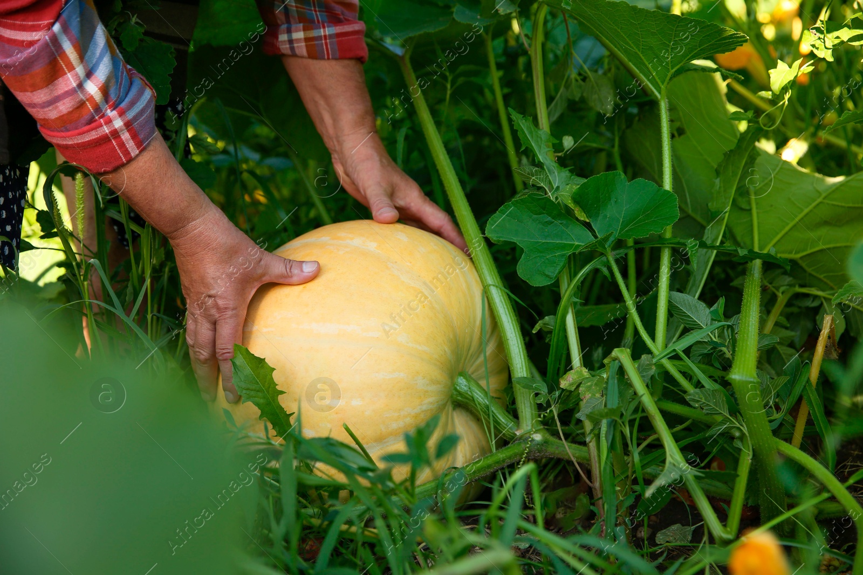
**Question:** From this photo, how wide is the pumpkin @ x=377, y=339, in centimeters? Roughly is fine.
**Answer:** 24 cm

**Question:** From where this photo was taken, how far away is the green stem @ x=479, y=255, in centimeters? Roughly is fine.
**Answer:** Roughly 90 cm from the viewpoint.

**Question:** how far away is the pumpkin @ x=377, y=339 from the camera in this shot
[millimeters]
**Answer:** 804 mm, roughly.

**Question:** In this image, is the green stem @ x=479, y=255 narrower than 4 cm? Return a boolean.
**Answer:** true

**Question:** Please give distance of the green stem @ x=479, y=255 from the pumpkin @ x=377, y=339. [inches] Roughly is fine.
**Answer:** 6 in or so.

